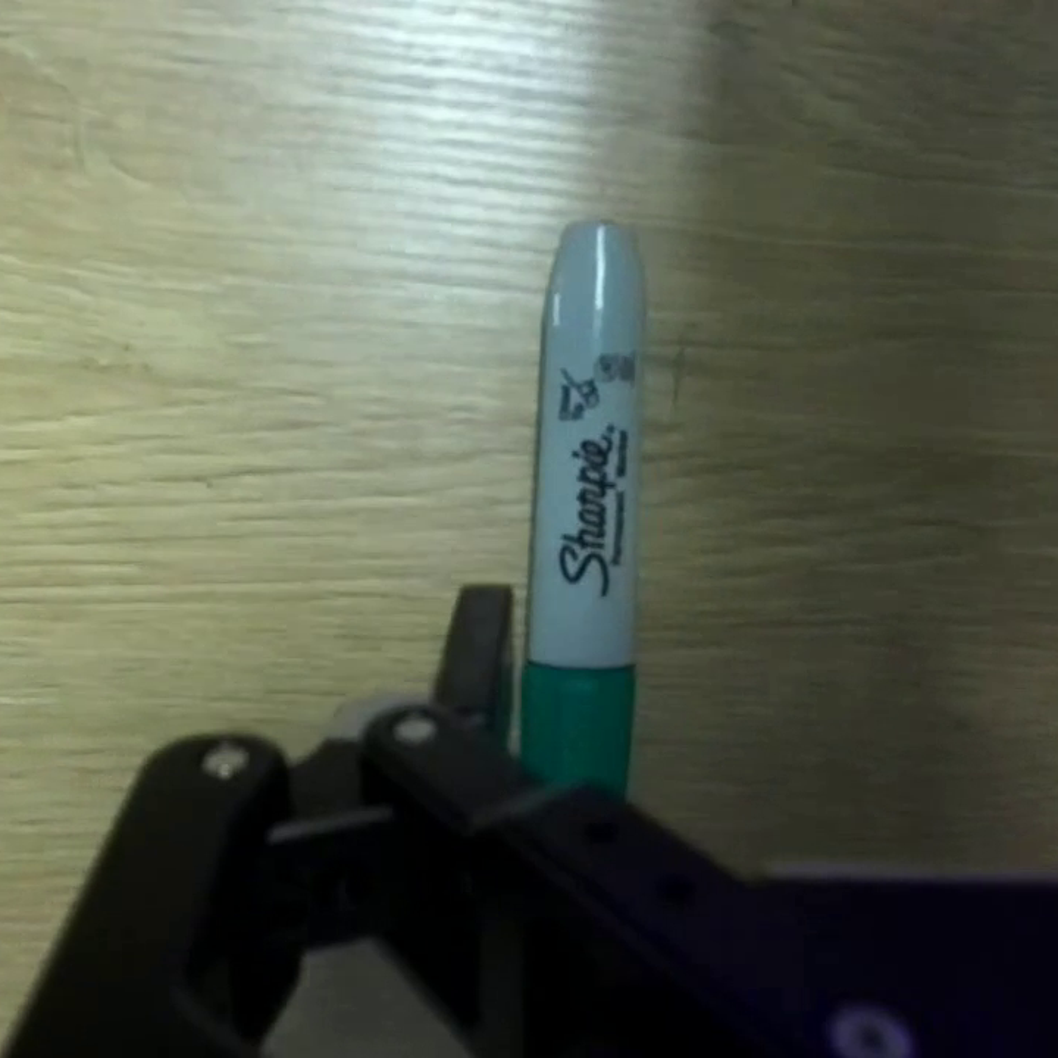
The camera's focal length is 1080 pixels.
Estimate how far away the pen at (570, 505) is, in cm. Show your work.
Actual size ≈ 2.1 cm
Edge pixels: (532, 503), (636, 510)
Size in pixels = √((636 − 532)² + (510 − 503)²) = 104 px
Distance from the camera = focal length × actual size ÷ size in pixels = 1080 × 2.1 ÷ 104 = 21.8 cm
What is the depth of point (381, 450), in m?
0.23
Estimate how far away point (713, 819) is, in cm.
24.2
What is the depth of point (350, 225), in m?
0.22
